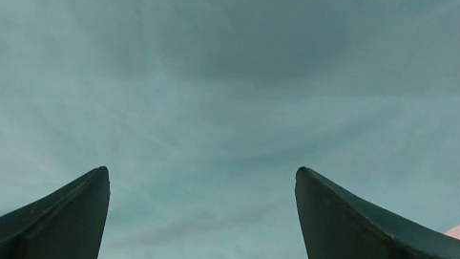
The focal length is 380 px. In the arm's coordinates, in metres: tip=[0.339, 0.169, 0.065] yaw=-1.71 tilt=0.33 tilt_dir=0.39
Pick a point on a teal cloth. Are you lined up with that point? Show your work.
Teal cloth: at (204, 46)
Spot straight below the gripper: (220, 109)
Gap right in the image: about -0.008 m
Gap up in the image: about 0.035 m
Image right, in the arm's axes = (cos(yaw), sin(yaw)) = (cos(-1.71), sin(-1.71)) = (-0.139, -0.990)
Image up, in the arm's axes = (-sin(yaw), cos(yaw)) = (0.990, -0.139)
Move = gap right * image right + gap up * image up = -0.008 * (-0.139, -0.990) + 0.035 * (0.990, -0.139) = (0.036, 0.003) m
New position = tip + move = (0.339, 0.169) + (0.036, 0.003) = (0.375, 0.172) m
Length of the move = sqrt(0.036^2 + 0.003^2) = 0.036 m
Lined up (within 0.02 m)? 0.036 >= 0.02, so no
